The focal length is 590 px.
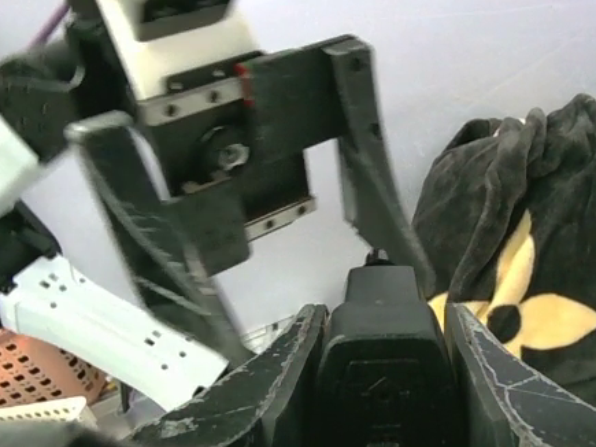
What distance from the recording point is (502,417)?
7.5 cm

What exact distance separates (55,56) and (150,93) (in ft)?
0.40

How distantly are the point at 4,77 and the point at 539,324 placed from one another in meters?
0.41

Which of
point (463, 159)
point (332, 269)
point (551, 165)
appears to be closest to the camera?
point (551, 165)

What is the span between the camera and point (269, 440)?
0.262ft

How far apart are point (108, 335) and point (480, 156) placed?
1.257ft

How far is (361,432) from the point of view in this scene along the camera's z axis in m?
0.10

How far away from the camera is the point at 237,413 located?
0.08 meters

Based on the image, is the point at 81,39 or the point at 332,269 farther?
the point at 332,269

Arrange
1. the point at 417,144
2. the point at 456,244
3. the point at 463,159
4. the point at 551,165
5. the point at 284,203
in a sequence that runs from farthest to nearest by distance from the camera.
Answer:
the point at 417,144
the point at 463,159
the point at 456,244
the point at 551,165
the point at 284,203

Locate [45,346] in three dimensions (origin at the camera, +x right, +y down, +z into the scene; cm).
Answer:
(-32.7, 16.3, 83.5)

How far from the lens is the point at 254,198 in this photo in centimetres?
31.6

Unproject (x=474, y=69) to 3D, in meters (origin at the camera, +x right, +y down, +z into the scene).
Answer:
(0.221, -0.193, 0.721)

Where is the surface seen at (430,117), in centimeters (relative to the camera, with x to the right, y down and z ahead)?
(17.1, -13.6, 74.7)

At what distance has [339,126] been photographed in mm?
295

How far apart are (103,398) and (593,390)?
0.69 meters

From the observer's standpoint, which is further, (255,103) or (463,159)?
(463,159)

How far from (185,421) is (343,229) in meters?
0.73

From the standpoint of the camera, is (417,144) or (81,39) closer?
(81,39)

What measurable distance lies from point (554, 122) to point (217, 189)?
1.243ft

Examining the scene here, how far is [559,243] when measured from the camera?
45.0 cm

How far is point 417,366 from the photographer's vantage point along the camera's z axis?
103mm

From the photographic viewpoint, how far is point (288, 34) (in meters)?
0.71
